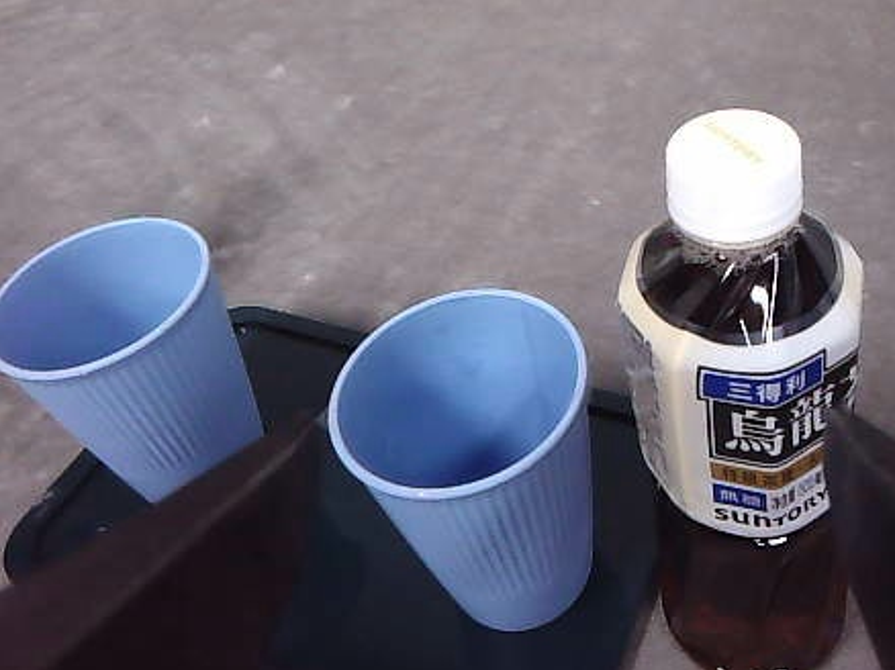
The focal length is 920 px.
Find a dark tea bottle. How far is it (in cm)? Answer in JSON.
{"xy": [742, 411], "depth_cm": 21.8}
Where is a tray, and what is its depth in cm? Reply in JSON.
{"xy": [366, 589], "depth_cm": 35.7}
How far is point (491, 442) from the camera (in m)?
0.36
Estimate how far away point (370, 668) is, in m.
0.33
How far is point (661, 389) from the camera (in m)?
0.23
